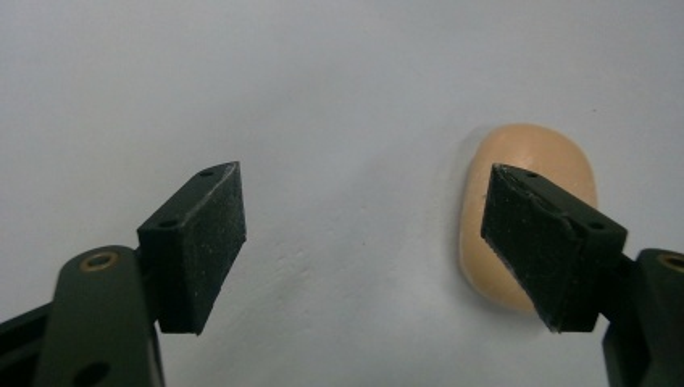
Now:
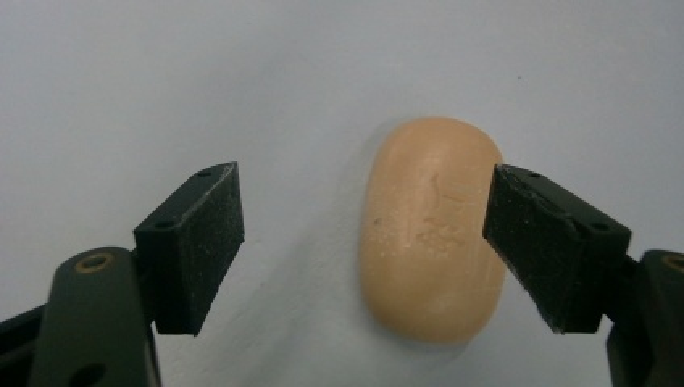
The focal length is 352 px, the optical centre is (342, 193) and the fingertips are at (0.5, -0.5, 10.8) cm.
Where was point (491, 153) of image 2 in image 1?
[574, 156]
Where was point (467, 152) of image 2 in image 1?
[552, 153]
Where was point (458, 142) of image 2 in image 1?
[544, 145]
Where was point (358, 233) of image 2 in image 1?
[455, 212]
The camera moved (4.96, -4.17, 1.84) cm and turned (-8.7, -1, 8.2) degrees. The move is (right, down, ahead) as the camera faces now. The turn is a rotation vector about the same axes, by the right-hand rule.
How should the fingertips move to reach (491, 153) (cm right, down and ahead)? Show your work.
Same point in image 1: (574, 156)
Lens distortion: small
Corrected for the turn = (574, 156) rotated by (8.7, 1, -8.2) degrees = (579, 65)
Disparity in x = 579 - 491 = 88 px
Pixels from centre = 579 - 342 = 237 px
Depth = (focal length * move right - pixels from centre * move ahead) / disparity = (352 * 4.96 - 237 * 1.84) / 88 = (1745.92 - 436.08) / 88 = 1309.84 / 88 = 14.9 cm
Right of the camera = (x - centre x) * depth / focal length = (491 - 342) * 14.9 / 352 = 6.3 cm
Down from the camera = (y - centre y) * depth / focal length = (153 - 193) * 14.9 / 352 = -1.7 cm
From the fingertips = (right, down, depth) - fingertips = (6.3, -1.7, 14.9) - (0.5, -0.5, 10.8) = (5.8, -1.2, 4.1) cm
Is that point where the fingertips would close? no
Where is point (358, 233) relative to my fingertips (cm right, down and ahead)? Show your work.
Same point in image 1: (455, 212)
Lens distortion: small
Corrected for the turn = (455, 212) rotated by (8.7, 1, -8.2) degrees = (460, 142)
Disparity in x = 460 - 358 = 102 px
Pixels from centre = 460 - 342 = 118 px
Depth = (focal length * move right - pixels from centre * move ahead) / disparity = (352 * 4.96 - 118 * 1.84) / 102 = (1745.92 - 217.12) / 102 = 1528.8 / 102 = 15.0 cm
Right of the camera = (x - centre x) * depth / focal length = (358 - 342) * 15.0 / 352 = 0.7 cm
Down from the camera = (y - centre y) * depth / focal length = (233 - 193) * 15.0 / 352 = 1.7 cm
From the fingertips = (right, down, depth) - fingertips = (0.7, 1.7, 15.0) - (0.5, -0.5, 10.8) = (0.2, 2.2, 4.2) cm
Is that point where the fingertips would close? no
